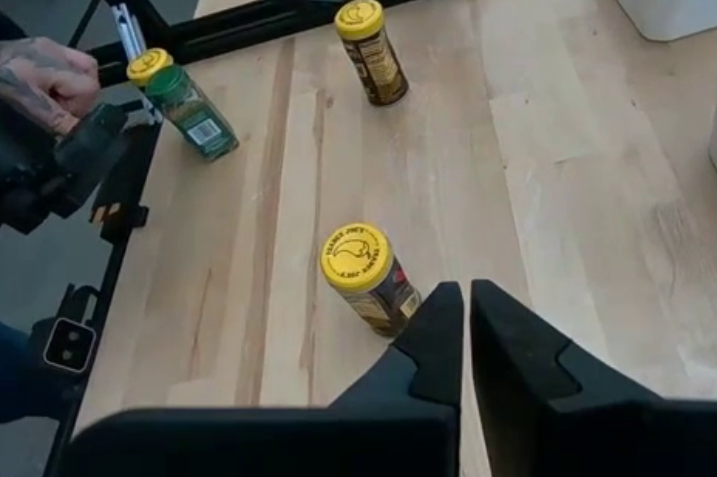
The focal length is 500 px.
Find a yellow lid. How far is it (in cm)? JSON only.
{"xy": [356, 257], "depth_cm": 33.9}
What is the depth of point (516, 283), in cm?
41.2
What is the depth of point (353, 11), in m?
0.489
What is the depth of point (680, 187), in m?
0.419
